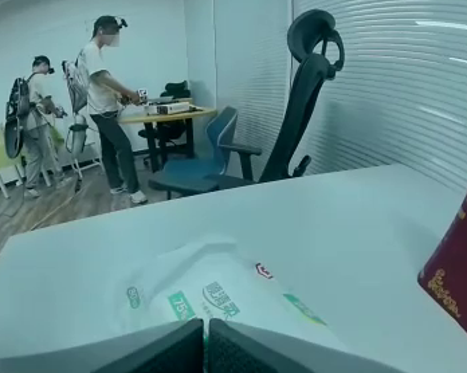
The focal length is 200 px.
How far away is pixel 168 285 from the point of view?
0.414 ft

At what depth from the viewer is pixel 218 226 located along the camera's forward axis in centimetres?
25.7

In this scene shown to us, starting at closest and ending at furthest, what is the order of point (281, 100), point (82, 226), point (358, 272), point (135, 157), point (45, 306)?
point (45, 306)
point (358, 272)
point (82, 226)
point (281, 100)
point (135, 157)

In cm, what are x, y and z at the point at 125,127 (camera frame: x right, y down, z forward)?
(-164.4, -98.0, 292.5)

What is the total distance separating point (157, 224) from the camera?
0.253 metres

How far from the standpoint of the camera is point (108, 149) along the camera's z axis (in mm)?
1782

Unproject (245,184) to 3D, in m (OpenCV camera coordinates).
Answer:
(0.067, -0.011, 1.076)

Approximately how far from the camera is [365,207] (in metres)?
0.321

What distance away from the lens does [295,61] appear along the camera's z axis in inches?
38.15

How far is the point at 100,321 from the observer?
126 mm

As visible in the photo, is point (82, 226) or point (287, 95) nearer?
point (82, 226)

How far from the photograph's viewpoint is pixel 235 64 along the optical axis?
154.5 centimetres

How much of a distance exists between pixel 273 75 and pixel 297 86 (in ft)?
2.749

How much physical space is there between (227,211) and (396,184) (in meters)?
0.417

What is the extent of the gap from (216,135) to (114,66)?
8.049ft

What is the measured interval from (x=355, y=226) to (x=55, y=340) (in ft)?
1.216

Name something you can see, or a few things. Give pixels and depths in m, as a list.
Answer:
- pack (182, 283): 0.128 m

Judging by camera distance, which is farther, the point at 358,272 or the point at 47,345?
the point at 358,272
